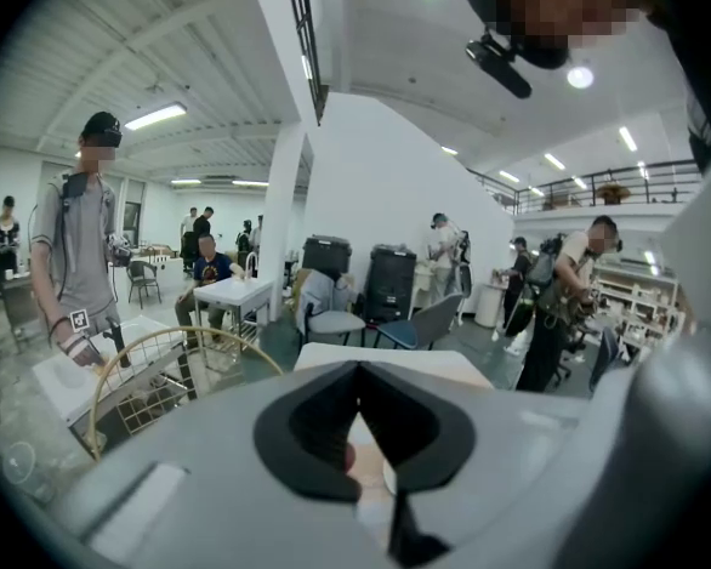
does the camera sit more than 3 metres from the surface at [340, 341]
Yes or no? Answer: no
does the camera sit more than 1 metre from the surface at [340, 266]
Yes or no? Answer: yes
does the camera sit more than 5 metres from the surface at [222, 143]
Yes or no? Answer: no
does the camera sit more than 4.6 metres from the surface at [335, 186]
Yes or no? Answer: no
